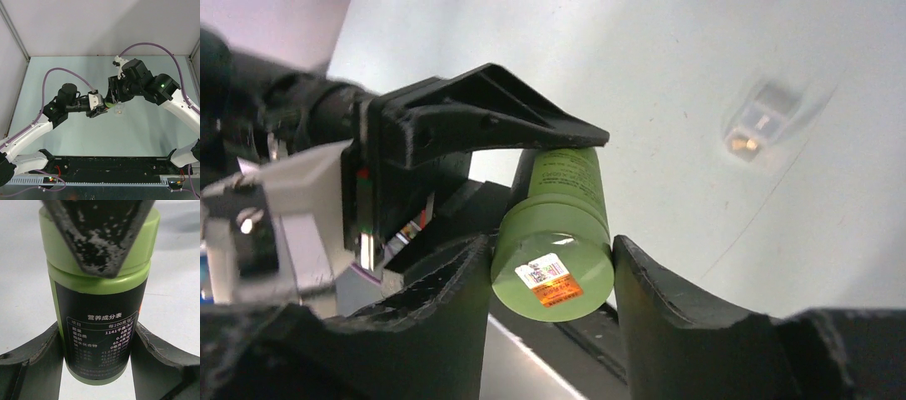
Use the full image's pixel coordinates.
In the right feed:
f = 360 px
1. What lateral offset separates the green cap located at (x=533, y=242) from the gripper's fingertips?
left 0.8 cm
